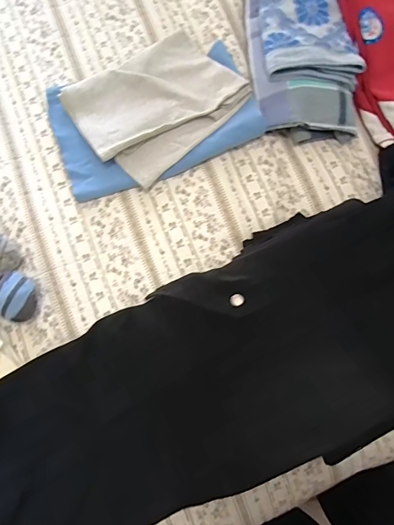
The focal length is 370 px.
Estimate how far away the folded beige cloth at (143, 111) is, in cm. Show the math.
Opposite edges: (96, 155), (211, 58)
Physical size ≈ 25.0 cm
Size in pixels = √((211 − 96)² + (155 − 58)²) = 150 px
Distance = focal length × physical size ÷ size in pixels = 370 × 25.0 ÷ 150 = 61.7 cm
